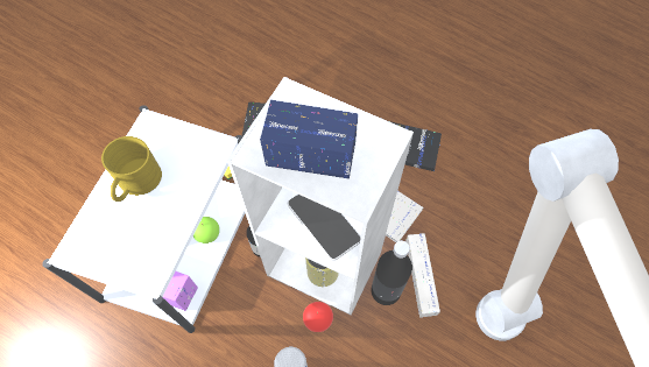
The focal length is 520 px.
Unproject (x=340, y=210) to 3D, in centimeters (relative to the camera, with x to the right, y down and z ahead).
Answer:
(2.4, 3.9, 75.3)

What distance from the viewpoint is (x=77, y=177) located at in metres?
1.421

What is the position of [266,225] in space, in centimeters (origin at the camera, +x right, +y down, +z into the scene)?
(-11.4, 8.4, 104.6)

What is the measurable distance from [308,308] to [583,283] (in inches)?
27.89

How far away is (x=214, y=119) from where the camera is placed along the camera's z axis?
1.505 m

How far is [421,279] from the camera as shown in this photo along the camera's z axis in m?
1.244

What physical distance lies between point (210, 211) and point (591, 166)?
3.031 feet

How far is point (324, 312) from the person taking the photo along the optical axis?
1.184 metres

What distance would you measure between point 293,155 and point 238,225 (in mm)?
642

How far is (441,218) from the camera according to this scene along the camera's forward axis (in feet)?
4.463

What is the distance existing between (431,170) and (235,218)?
541 millimetres

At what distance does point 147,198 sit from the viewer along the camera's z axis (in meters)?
1.096

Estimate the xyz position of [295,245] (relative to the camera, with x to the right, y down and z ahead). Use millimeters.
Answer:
(-56, 122, 1026)

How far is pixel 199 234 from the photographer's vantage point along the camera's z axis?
1269mm

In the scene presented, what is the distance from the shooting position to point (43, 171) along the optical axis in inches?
56.25

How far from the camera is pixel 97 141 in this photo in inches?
57.93
